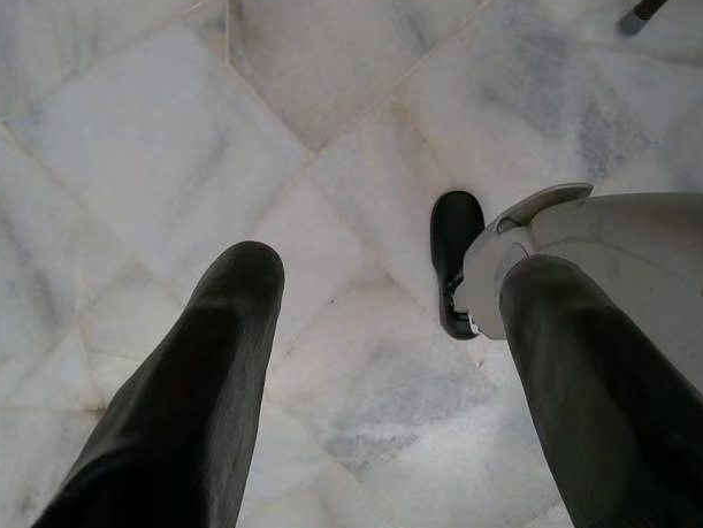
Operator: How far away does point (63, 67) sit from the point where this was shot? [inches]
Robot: 24.4 in
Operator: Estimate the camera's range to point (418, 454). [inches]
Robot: 25.7 in
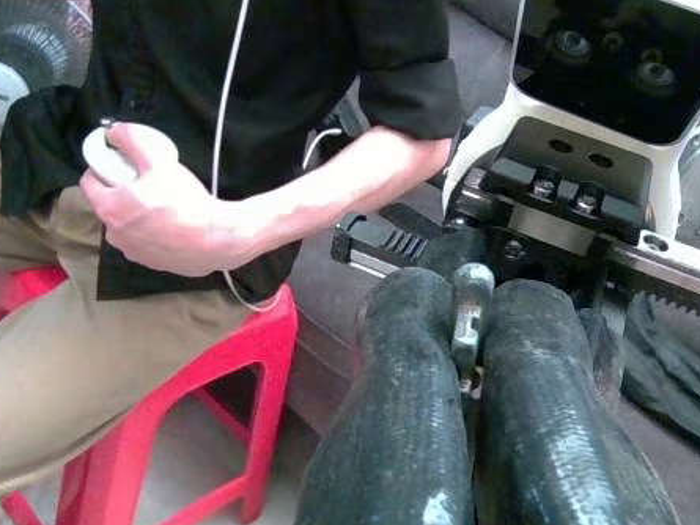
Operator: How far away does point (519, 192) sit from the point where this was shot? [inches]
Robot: 5.8 in
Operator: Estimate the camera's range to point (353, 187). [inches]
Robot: 21.6 in
